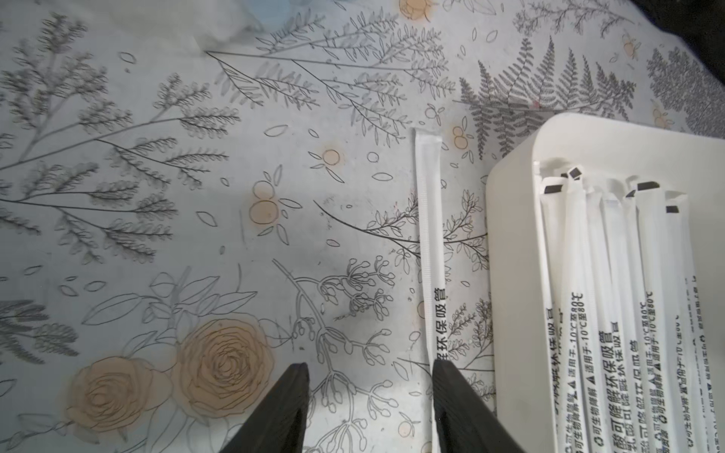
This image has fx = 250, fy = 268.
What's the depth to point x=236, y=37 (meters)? Point x=236, y=37 sits about 0.126 m away.
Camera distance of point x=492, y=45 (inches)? Approximately 6.5 in.
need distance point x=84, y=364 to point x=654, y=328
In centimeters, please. approx 29.9 cm
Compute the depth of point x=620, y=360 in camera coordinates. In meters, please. Close to 0.150 m.
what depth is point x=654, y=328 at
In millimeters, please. I'd estimate 161 mm.
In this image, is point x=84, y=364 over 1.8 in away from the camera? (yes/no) Yes
